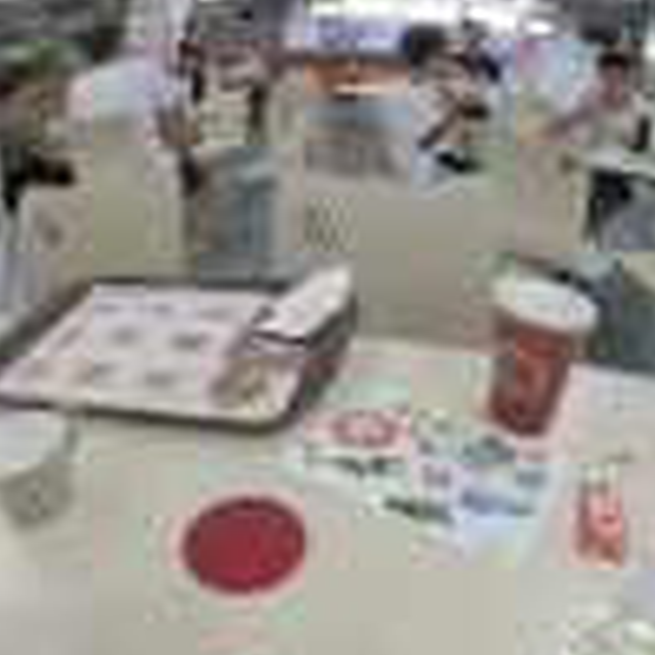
The real-world distance between the point at (x=618, y=142) and the point at (x=23, y=228) is approximately 227.9 centimeters.
As far as I can tell, the point at (x=23, y=228) is 96.5 centimeters from the camera.
Relative to the camera, the point at (x=373, y=248) sits at a depth of 88.0 centimeters.
The range from the camera to the point at (x=618, y=142) is 222.1 centimeters.
The difference in camera distance, the point at (x=23, y=433) minus the point at (x=36, y=625), is 11.0 centimeters.
The point at (x=16, y=162) is at a depth of 238.8 centimeters.
The point at (x=234, y=248) lies at roughly 330.8 centimeters from the camera.
distance from the point at (x=16, y=162) to the point at (x=23, y=433) is roughly 250.5 centimeters
